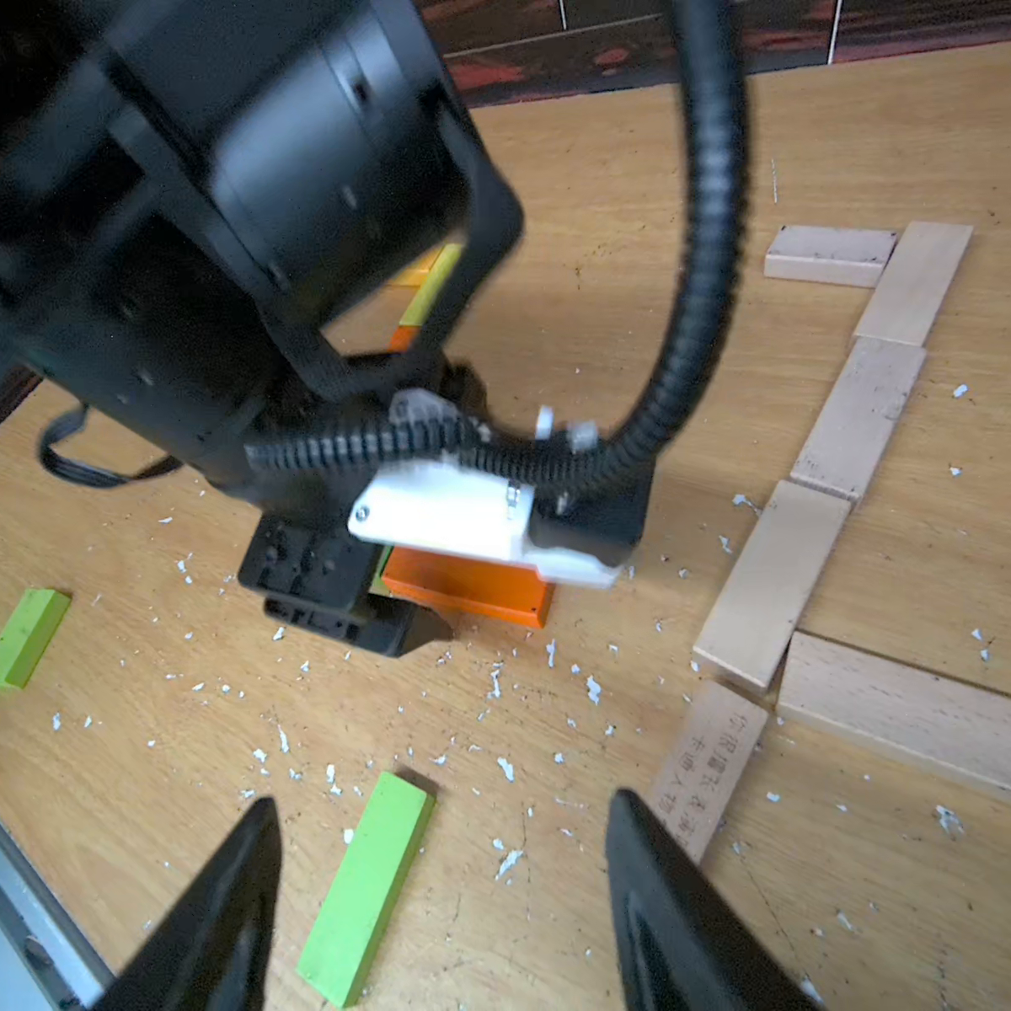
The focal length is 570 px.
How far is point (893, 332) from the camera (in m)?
0.28
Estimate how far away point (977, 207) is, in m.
0.33
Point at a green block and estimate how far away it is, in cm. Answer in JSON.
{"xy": [339, 953], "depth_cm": 22.0}
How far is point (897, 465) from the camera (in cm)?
26.1
